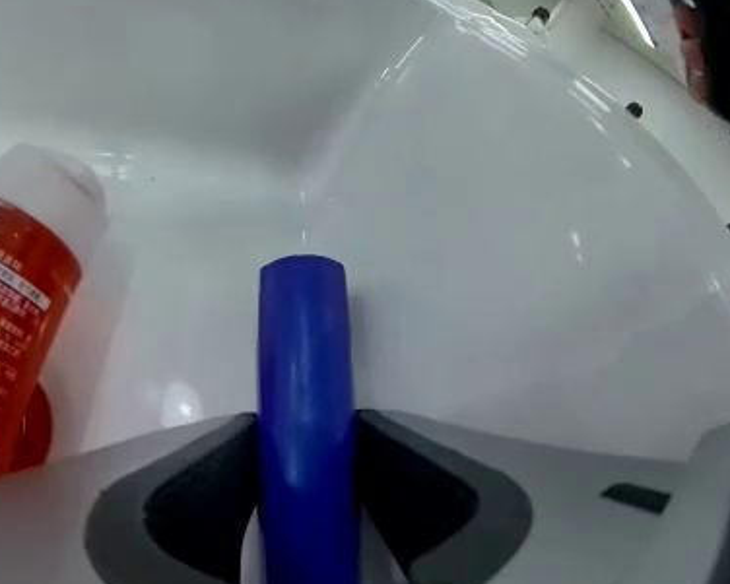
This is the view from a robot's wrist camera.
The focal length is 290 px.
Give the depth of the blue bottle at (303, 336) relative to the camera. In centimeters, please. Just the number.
9.4
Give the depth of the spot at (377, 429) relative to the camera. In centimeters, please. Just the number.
8.5
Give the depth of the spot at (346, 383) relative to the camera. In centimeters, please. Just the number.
9.7
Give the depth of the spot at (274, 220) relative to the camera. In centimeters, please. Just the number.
16.3
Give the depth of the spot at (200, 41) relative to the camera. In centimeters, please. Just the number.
10.0
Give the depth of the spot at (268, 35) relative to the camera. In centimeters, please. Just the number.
11.1
